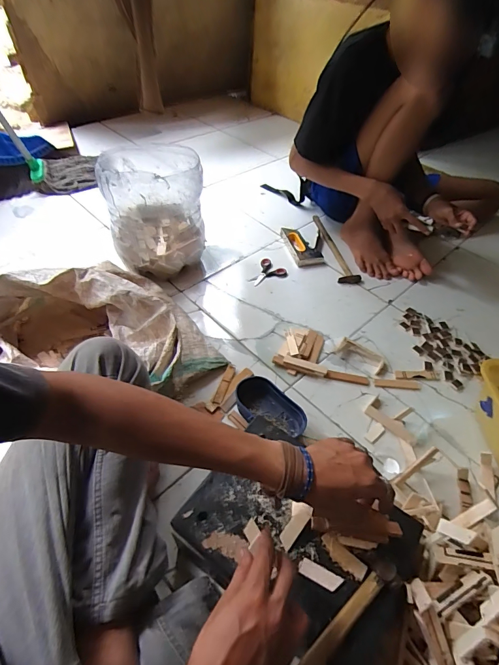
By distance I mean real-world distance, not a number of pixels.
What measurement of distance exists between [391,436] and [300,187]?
0.913 meters

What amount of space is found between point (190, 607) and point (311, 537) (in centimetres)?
19.1

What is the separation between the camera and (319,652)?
1.295ft

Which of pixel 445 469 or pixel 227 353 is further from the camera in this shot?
pixel 227 353

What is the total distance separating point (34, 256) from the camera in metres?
1.035

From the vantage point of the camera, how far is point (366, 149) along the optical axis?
0.948 m

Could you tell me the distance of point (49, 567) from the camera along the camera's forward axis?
1.387 feet

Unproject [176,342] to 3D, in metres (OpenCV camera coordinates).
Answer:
(-0.144, 0.020, 0.716)

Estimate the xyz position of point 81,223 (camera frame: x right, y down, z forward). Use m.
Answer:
(-0.531, -0.343, 1.152)

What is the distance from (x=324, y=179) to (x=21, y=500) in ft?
3.256

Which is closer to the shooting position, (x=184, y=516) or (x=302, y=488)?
(x=302, y=488)

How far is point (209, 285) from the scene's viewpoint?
3.267ft

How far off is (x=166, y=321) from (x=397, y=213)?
2.146ft

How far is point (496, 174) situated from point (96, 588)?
1666 millimetres

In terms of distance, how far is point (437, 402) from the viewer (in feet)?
2.539

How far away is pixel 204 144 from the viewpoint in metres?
1.517

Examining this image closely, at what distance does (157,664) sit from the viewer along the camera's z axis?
431 mm

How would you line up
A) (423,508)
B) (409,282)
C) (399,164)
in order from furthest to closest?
(409,282) > (399,164) > (423,508)

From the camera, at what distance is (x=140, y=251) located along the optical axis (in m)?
0.925

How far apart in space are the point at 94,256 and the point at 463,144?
1478 mm

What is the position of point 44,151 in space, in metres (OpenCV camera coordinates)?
(-0.725, -0.640, 1.288)

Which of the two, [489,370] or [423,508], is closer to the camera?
[423,508]

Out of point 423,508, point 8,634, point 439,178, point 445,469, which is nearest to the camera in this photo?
point 8,634
